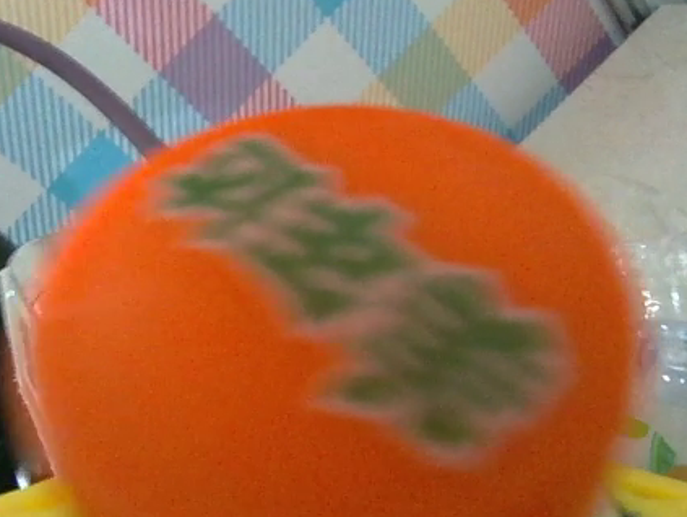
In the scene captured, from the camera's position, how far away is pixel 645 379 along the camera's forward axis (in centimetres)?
40.6

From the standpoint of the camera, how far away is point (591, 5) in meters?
0.786

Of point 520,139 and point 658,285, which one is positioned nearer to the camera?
point 658,285

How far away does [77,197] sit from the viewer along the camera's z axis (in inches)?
27.03

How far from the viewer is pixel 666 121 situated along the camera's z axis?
60.0cm

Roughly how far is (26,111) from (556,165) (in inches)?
21.66

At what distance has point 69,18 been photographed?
623 mm

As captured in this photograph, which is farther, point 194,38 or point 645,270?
point 194,38

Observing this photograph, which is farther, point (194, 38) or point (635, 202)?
point (194, 38)

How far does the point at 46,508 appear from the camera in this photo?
0.075 meters

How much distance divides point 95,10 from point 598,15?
0.592 metres

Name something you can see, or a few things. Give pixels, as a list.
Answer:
- cap (325, 366)

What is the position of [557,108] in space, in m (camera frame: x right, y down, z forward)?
(0.249, -0.175, 0.743)

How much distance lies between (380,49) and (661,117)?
30.6 centimetres

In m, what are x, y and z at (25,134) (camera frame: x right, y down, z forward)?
(-0.328, -0.128, 0.649)

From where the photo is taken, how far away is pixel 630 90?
0.669 metres

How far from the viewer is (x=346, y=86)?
732 mm

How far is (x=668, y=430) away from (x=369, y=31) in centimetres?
51.3
